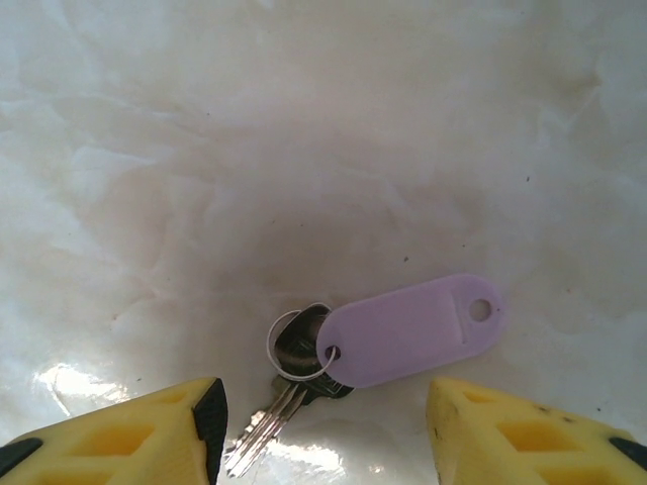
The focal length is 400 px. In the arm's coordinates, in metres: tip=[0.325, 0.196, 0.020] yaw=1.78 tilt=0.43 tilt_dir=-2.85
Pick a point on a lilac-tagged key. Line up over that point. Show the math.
Lilac-tagged key: at (288, 379)
Where the gripper would land: (327, 379)
Gap right in the image ≈ -0.010 m
Gap up in the image ≈ 0.000 m
Image right, in the arm's axes = (cos(yaw), sin(yaw)) = (cos(1.78), sin(1.78)) = (-0.208, 0.978)
Image up, in the arm's axes = (-sin(yaw), cos(yaw)) = (-0.978, -0.208)
Move = gap right · image right + gap up · image up = -0.010 · (-0.208, 0.978) + 0.000 · (-0.978, -0.208) = (0.002, -0.010) m
New position = tip + move = (0.325, 0.196) + (0.002, -0.010) = (0.327, 0.186) m
Length of the move = √(0.002² + (-0.010)²) = 0.010 m
Already lined up (within 0.02 m)? 0.010 < 0.02, so yes
